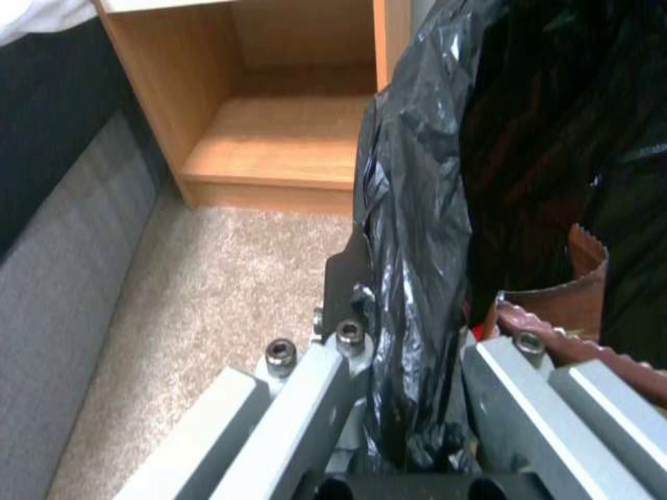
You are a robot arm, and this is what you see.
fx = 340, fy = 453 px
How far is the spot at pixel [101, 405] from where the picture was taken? 45.2 centimeters
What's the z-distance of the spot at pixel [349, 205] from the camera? 55.4 centimeters
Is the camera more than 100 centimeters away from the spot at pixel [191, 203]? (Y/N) N
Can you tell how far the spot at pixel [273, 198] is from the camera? 58.8 centimeters
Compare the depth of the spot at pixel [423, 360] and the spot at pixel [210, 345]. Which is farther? the spot at pixel [210, 345]
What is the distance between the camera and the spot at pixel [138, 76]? 49.8 centimeters
